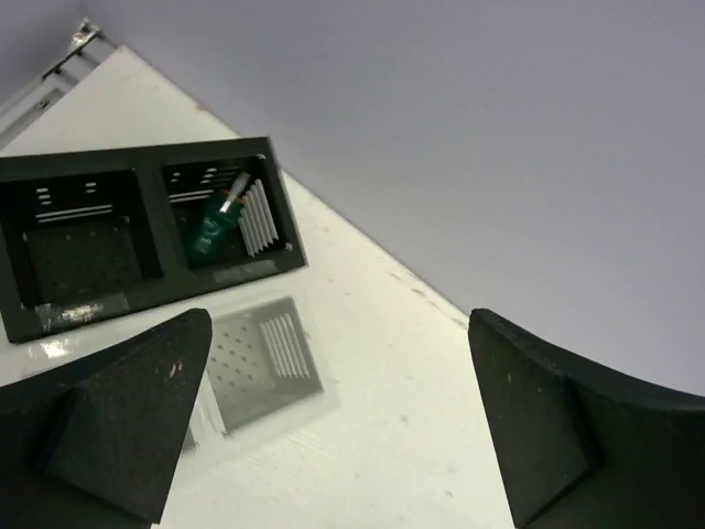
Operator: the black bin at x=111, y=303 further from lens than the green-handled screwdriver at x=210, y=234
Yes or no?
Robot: no
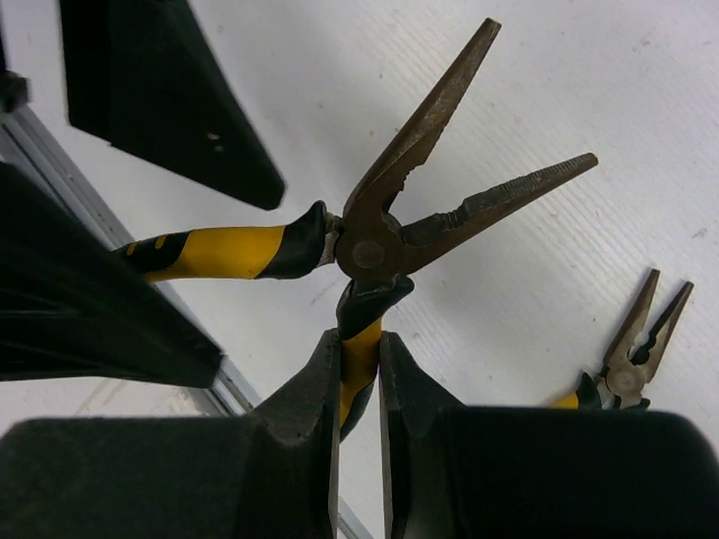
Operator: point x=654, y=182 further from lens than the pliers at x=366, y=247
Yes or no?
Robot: yes
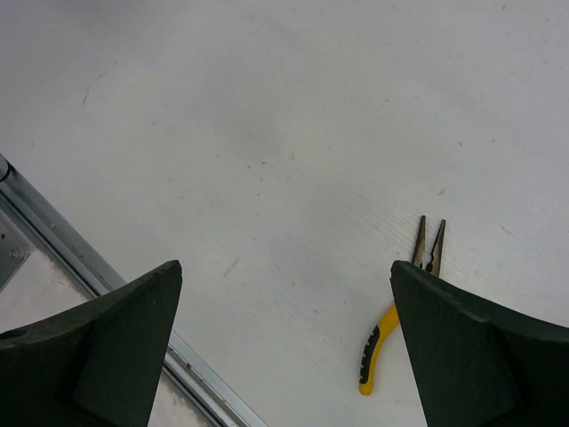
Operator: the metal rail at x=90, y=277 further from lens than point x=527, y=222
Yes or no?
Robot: yes
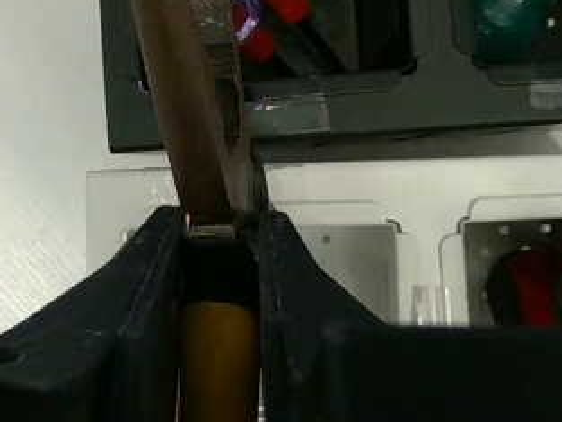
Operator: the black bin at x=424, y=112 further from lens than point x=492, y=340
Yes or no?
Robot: yes
